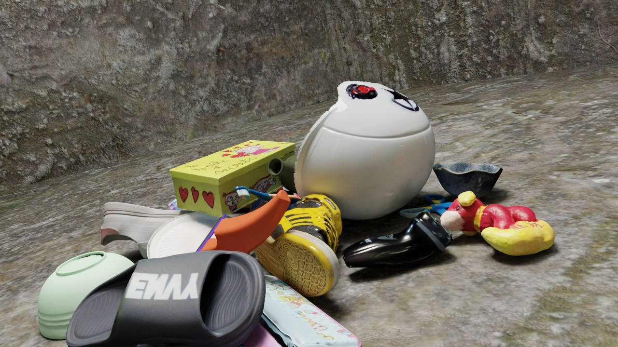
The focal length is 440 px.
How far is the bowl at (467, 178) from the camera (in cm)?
75.1
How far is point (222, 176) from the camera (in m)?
0.78
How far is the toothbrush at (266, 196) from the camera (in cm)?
63.9
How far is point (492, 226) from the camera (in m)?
0.54
